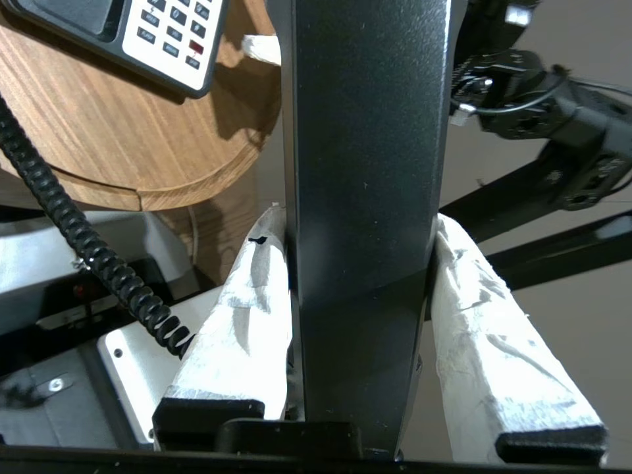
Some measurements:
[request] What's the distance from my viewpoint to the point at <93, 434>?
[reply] 417 millimeters.
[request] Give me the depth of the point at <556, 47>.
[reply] 855 millimeters.
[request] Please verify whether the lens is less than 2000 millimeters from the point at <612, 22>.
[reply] Yes.
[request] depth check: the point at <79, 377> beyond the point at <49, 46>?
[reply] Yes.
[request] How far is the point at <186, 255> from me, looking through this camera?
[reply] 818 millimeters.
